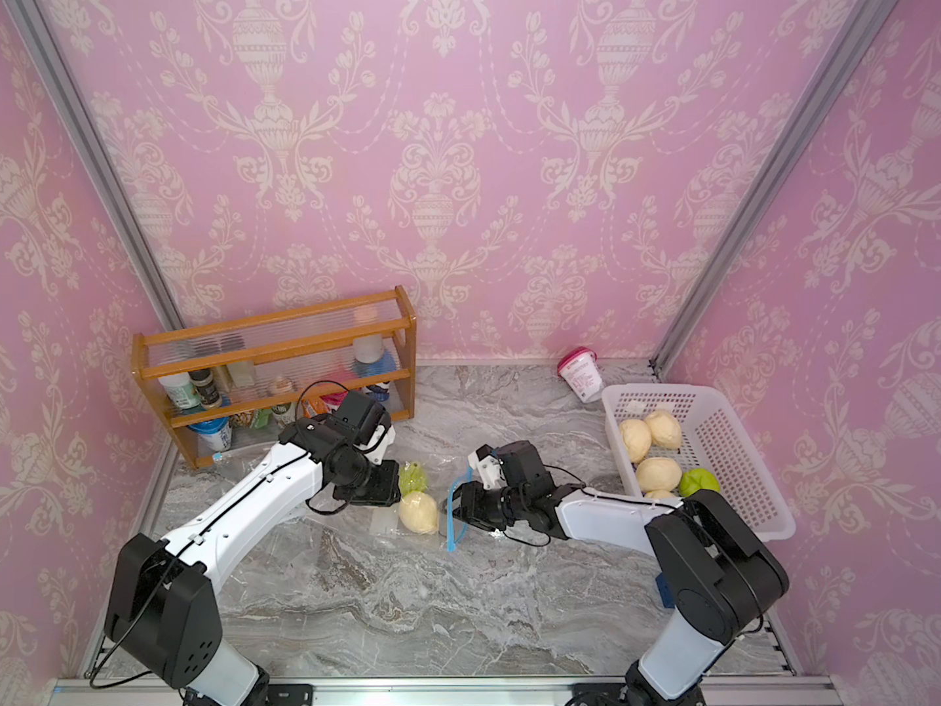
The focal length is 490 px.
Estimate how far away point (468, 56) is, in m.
0.749
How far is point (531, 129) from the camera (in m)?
0.832
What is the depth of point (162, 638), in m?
0.431
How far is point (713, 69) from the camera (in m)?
0.763
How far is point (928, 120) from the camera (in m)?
0.635
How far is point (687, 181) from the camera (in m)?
0.901
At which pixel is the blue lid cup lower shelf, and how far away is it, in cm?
(216, 433), 97.8 cm
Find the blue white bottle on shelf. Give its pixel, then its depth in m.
(371, 358), 1.018 m
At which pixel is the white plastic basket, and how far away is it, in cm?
(713, 440), 102.9 cm
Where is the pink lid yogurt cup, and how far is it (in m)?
(578, 365), 1.134 m
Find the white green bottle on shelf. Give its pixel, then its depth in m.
(179, 389), 0.904 m
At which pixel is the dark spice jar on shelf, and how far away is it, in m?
(202, 377), 0.883 m
